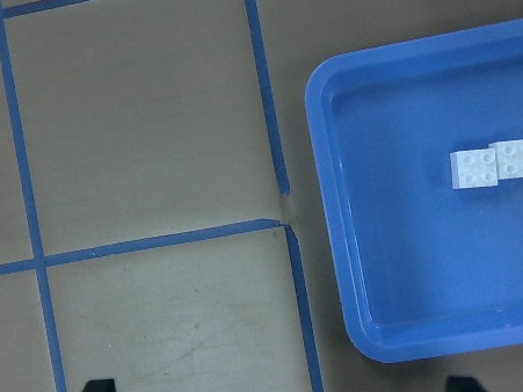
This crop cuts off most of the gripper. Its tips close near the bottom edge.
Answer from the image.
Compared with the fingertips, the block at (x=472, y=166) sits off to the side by 0.19 m right.
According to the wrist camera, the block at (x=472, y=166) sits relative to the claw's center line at 0.05 m up.
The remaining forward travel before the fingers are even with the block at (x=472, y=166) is 0.31 m.
